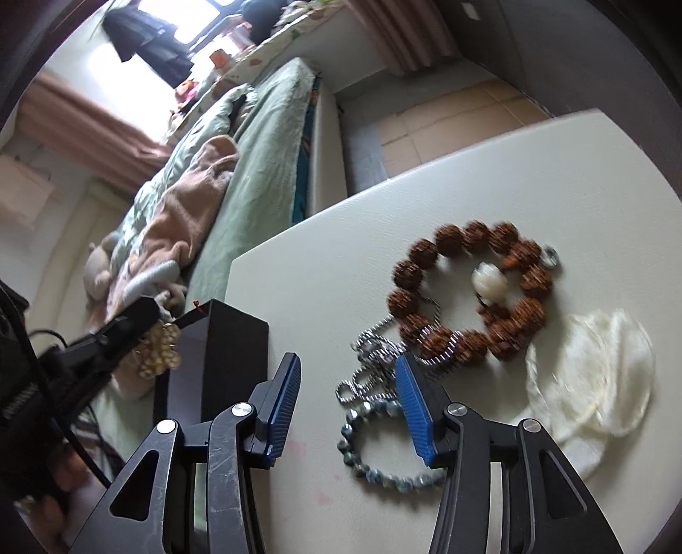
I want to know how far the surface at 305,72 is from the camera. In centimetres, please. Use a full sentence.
From where the picture was taken, the surface at 305,72 is about 87.3 centimetres away.
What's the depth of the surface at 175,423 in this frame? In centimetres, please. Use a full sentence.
The photo places the surface at 175,423 at a depth of 6.4 centimetres.
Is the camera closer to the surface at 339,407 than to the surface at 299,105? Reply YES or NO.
YES.
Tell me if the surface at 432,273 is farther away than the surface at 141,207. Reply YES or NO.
NO.
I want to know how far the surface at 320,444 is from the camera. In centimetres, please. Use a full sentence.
The depth at the surface at 320,444 is 15.1 centimetres.
